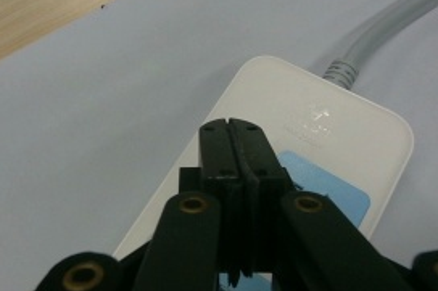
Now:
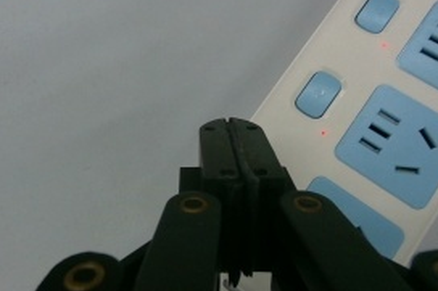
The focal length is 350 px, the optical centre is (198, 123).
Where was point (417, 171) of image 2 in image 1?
out of view
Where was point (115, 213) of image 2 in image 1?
out of view
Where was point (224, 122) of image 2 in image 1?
on the gripper
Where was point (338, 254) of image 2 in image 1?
on the gripper
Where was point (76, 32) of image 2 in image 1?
out of view
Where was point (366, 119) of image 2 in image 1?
out of view
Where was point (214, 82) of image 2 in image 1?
[82, 225]
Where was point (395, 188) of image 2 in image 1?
out of view
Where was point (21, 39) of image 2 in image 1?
out of view
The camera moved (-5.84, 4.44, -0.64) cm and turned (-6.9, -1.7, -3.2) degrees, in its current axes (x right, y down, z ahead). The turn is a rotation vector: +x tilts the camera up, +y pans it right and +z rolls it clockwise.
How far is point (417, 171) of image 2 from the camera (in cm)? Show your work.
Same point in image 1: out of view, so can't triangulate
Depth ~ 11.9 cm
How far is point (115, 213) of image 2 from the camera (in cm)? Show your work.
Same point in image 1: out of view, so can't triangulate
Depth ~ 16.1 cm
